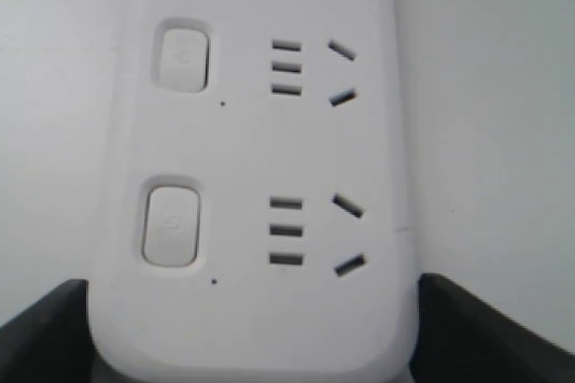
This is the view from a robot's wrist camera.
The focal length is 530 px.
displacement to the strip @ (250,327), fingertip origin, gripper axes
(Unit: millimetres) left 1, up 9, back 9
